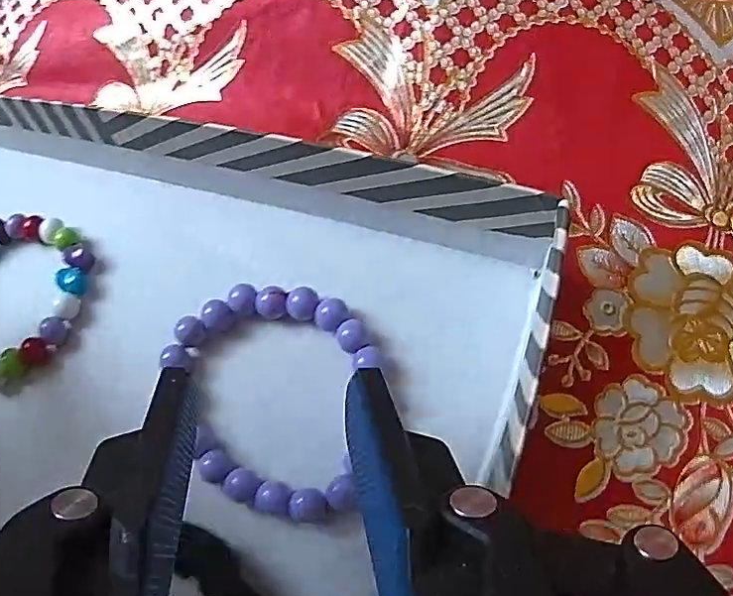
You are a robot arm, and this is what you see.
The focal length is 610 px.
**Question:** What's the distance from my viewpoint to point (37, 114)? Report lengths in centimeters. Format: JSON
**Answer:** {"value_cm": 19.1}

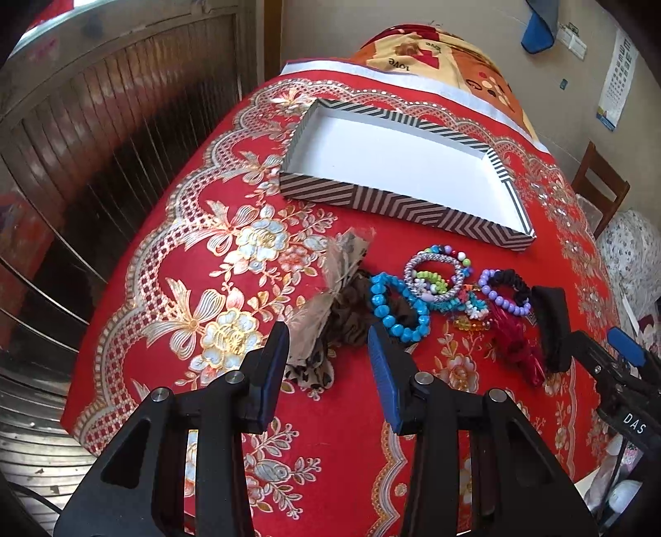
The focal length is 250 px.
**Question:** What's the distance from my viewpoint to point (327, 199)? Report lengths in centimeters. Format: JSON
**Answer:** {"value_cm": 26.6}

